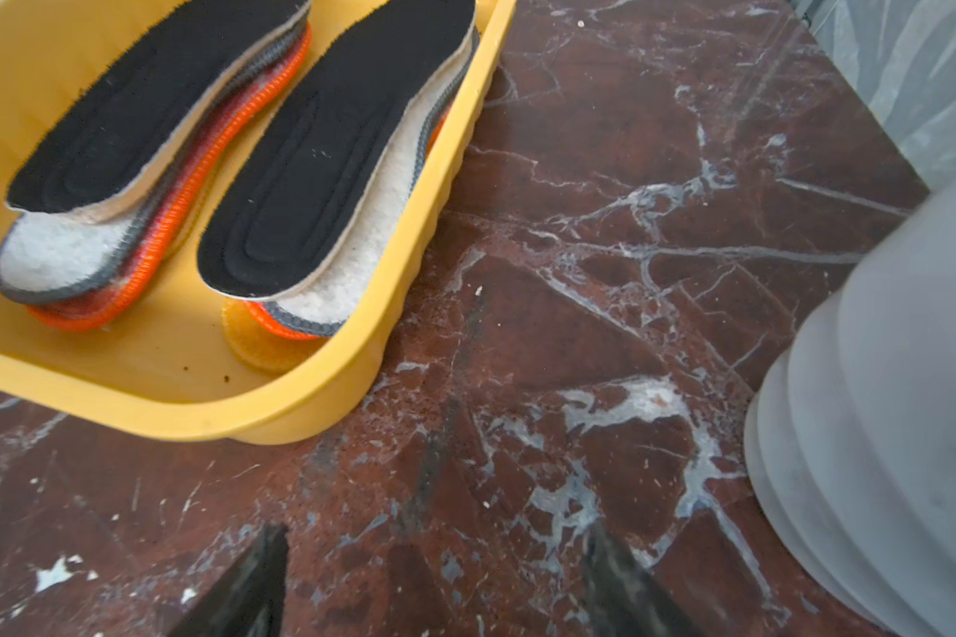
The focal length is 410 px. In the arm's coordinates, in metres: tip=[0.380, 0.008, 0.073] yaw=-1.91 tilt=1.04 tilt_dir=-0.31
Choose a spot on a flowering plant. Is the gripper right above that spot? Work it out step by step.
Flowering plant: pixel (899, 385)
Going straight down, the gripper lands at: (440, 561)
Offset right in the image: about 0.101 m
Offset up in the image: about 0.026 m
Image right, in the arm's axes = (cos(yaw), sin(yaw)) = (cos(-1.91), sin(-1.91)) = (-0.333, -0.943)
Image up, in the arm's axes = (-sin(yaw), cos(yaw)) = (0.943, -0.333)
Move = offset right * image right + offset up * image up = 0.101 * (-0.333, -0.943) + 0.026 * (0.943, -0.333) = (-0.009, -0.104) m
Target = tip + move = (0.380, 0.008) + (-0.009, -0.104) = (0.371, -0.096) m
Length of the move = sqrt((-0.009)^2 + (-0.104)^2) = 0.104 m
Lined up (within 0.02 m)? 0.104 >= 0.02, so no
